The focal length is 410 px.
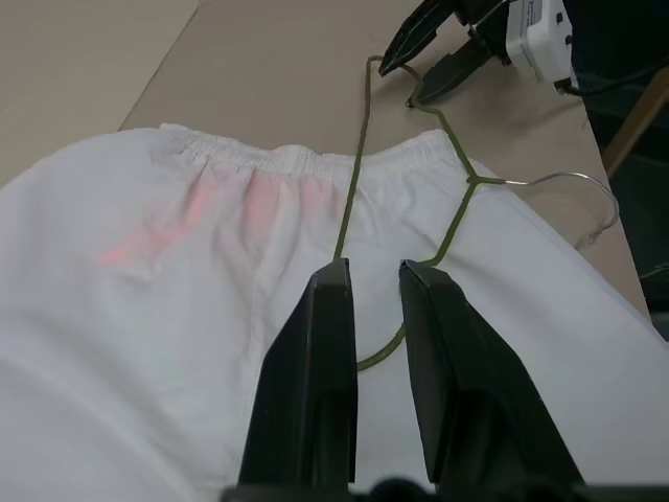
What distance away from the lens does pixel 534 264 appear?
10.31 inches

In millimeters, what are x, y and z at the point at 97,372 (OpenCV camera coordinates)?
(-137, 71, 242)

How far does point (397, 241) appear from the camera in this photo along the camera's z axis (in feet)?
0.903

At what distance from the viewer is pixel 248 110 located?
38.0cm

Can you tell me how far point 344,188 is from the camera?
299 mm

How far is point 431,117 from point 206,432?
29.2cm

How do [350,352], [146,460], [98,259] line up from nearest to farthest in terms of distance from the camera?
[350,352] → [146,460] → [98,259]

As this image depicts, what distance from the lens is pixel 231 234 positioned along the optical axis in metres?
0.285

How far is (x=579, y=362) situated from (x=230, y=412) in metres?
0.197

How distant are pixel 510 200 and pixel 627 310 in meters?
0.101

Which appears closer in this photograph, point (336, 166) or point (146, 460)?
point (146, 460)

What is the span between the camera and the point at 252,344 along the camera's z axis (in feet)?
0.804

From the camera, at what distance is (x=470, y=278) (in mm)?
257

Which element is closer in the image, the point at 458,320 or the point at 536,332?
the point at 458,320

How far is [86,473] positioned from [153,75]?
37.4 cm

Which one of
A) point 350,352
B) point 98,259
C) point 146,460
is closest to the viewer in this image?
point 350,352

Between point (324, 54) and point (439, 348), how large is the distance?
0.412 meters

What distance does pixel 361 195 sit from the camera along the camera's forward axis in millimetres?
295

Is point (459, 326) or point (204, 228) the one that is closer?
point (459, 326)

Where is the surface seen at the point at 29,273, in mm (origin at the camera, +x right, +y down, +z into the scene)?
(-203, 14, 276)

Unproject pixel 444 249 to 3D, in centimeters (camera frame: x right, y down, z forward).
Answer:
(7.4, -0.2, 26.7)

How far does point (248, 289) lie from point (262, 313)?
0.020 m

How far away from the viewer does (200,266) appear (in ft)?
0.899
